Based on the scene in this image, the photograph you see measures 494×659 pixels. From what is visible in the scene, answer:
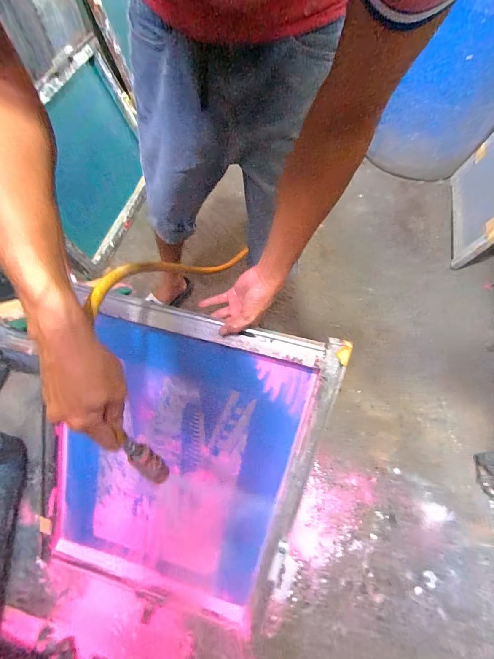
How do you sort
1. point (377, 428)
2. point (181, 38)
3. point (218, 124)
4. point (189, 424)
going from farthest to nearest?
1. point (377, 428)
2. point (189, 424)
3. point (218, 124)
4. point (181, 38)

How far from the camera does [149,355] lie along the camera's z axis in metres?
0.617

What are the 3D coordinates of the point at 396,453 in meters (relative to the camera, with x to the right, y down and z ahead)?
(0.434, 0.361, 0.925)

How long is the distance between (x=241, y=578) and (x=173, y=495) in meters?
0.226

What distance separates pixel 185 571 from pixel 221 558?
0.098 meters

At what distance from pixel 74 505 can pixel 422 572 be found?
2.844 feet

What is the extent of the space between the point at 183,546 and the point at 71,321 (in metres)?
0.648

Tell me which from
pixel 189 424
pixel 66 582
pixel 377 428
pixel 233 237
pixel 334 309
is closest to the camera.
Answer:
pixel 189 424

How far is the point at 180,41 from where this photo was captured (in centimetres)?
45.7

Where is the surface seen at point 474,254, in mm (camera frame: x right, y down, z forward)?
(783, -258, 1096)

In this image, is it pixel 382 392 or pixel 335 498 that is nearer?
pixel 335 498

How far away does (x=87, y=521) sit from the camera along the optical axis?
75.0 centimetres

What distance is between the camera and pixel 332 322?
112.3 cm

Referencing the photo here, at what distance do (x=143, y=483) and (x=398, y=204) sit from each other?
1.363 meters

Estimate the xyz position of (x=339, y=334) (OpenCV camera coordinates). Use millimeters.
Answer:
(321, 18, 1103)

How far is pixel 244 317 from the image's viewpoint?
523 millimetres

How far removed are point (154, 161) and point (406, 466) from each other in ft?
3.284

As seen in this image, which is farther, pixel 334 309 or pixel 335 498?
pixel 334 309

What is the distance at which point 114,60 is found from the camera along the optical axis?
1186 millimetres

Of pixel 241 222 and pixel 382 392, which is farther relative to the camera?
pixel 241 222

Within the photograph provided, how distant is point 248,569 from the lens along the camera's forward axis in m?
0.676

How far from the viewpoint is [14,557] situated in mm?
778

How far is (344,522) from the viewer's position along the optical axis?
0.853 meters
